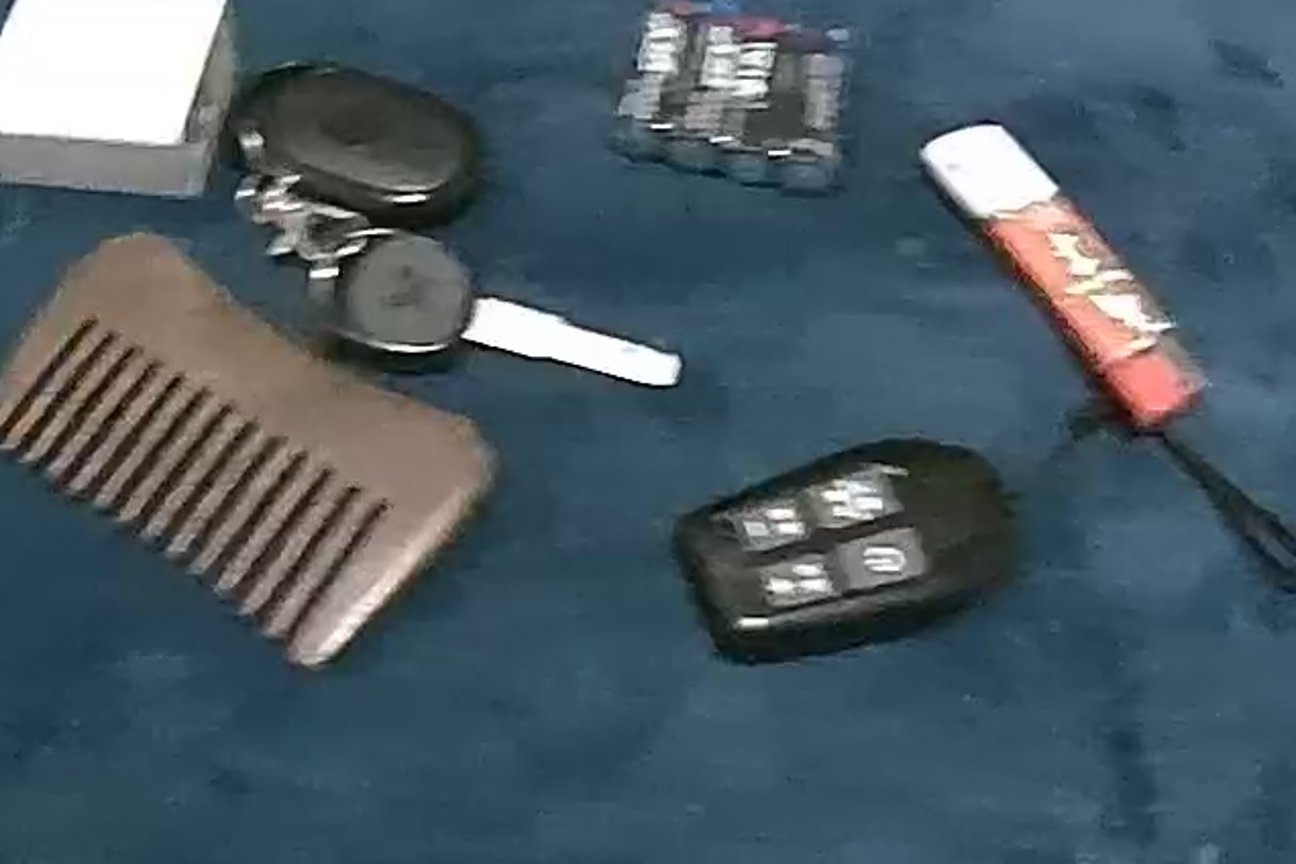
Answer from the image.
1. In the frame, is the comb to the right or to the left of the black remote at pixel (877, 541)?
left
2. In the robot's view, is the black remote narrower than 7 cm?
Yes
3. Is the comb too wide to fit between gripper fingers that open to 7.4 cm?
No
